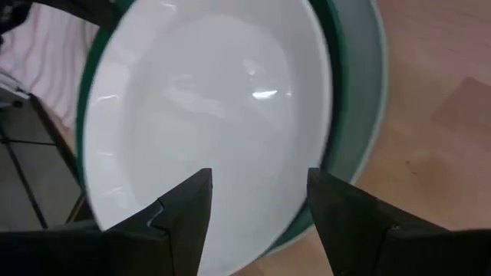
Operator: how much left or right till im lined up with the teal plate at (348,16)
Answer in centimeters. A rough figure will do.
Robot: About 5 centimeters right, I think.
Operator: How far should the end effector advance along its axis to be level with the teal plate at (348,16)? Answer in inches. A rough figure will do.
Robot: Roughly 3 inches.
